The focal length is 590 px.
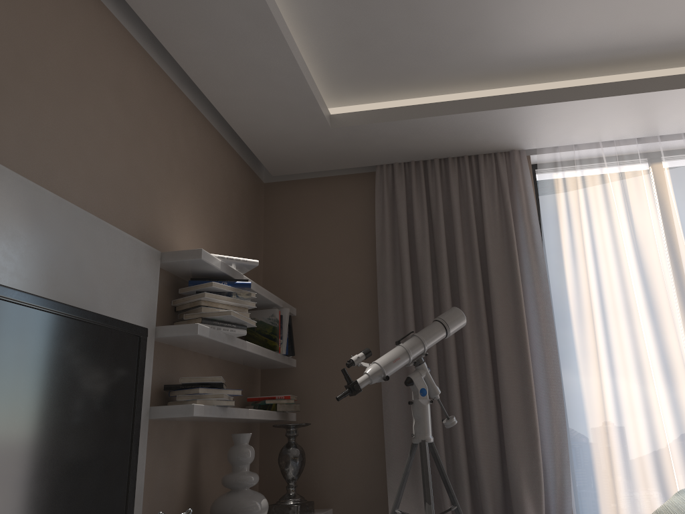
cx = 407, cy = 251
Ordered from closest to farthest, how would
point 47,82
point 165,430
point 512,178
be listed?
1. point 47,82
2. point 165,430
3. point 512,178

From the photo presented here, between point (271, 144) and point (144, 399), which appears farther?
point (271, 144)

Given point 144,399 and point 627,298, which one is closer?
point 144,399

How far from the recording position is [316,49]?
119 inches

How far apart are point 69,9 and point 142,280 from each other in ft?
3.43

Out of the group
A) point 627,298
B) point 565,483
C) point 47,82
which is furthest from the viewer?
point 627,298

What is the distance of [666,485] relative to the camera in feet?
10.4

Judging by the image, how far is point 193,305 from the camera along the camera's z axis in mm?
2645

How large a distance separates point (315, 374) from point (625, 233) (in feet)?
6.98

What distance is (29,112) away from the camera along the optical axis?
1.91 m

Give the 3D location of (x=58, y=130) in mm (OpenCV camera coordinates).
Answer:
(-1209, -420, 2042)

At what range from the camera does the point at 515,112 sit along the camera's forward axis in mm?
3366

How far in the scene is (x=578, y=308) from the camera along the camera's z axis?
3.51 m

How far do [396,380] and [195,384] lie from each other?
50.8 inches

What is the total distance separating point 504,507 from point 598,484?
541 millimetres

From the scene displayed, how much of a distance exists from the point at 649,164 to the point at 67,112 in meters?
3.20

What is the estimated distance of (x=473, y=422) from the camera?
10.7ft

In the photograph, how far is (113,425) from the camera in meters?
1.90

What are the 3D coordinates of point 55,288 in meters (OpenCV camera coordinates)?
(-1.13, 0.12, 1.90)

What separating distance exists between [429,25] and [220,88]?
110 cm

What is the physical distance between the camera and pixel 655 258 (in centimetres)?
351

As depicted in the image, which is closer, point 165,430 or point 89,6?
point 89,6

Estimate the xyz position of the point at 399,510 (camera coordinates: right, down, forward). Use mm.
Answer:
(-37, 1224, 2773)
